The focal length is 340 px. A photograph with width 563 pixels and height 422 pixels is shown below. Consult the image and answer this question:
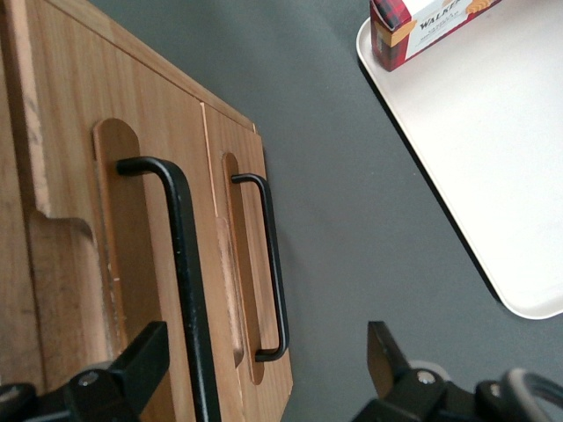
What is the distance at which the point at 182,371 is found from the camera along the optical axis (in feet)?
0.614

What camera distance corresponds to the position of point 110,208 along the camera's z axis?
15.6 cm

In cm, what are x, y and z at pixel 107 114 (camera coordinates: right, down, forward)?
(-8.8, -4.8, 16.6)

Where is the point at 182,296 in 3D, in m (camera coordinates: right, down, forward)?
(-0.048, 0.040, 0.157)

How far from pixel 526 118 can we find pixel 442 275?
19.2 cm

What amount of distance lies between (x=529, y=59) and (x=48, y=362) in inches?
18.45

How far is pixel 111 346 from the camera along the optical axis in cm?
14.8

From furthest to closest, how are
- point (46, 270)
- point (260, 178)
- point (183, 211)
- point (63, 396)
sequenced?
1. point (260, 178)
2. point (183, 211)
3. point (46, 270)
4. point (63, 396)

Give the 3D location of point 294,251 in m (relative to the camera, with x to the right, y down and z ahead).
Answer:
(0.011, 0.050, 0.430)

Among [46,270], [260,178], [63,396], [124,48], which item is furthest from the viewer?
[260,178]

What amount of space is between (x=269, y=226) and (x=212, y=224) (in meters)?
0.059

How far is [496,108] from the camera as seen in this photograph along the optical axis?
0.364 metres

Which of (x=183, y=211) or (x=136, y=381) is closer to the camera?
(x=136, y=381)

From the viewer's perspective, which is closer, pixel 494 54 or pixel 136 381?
pixel 136 381

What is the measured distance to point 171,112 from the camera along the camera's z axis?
22.6 centimetres

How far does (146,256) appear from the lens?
0.176 meters

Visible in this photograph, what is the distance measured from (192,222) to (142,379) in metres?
0.072

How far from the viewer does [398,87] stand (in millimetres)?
387

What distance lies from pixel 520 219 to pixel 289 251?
26.1 centimetres

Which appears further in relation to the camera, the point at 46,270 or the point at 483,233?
the point at 483,233

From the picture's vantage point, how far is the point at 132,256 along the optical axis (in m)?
0.166

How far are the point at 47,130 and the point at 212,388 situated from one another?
5.26 inches

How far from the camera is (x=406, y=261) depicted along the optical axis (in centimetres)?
39.6
